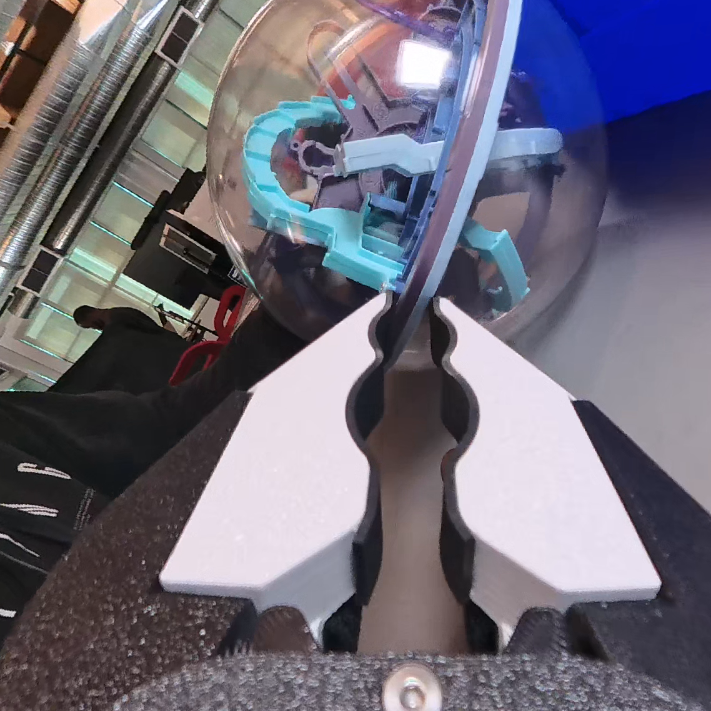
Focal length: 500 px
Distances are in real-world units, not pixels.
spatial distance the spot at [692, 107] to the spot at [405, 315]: 6.8 inches
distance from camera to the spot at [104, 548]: 2.9 inches
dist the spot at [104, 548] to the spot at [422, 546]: 6.2 inches
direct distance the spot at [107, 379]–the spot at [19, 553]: 43.7 inches
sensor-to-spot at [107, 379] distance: 54.3 inches
